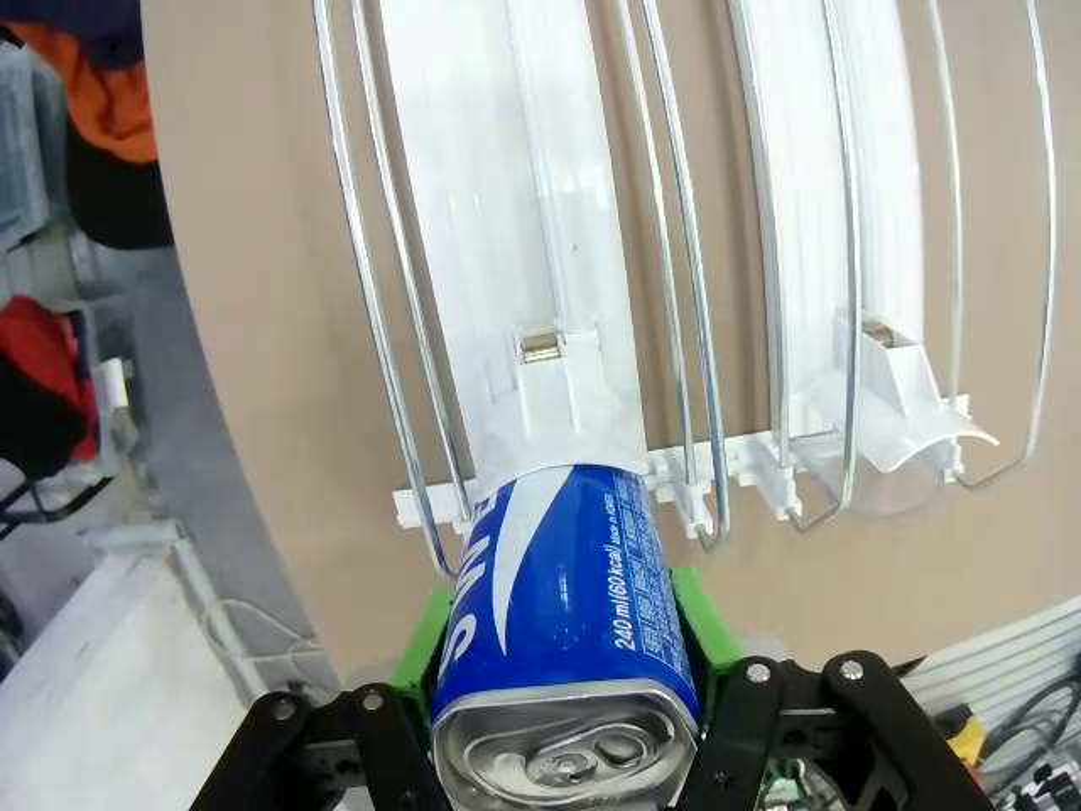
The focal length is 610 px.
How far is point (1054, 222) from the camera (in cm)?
19.5
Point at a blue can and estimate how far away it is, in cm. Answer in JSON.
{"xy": [566, 634], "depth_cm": 10.1}
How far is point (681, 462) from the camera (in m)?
0.232
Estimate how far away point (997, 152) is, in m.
0.184
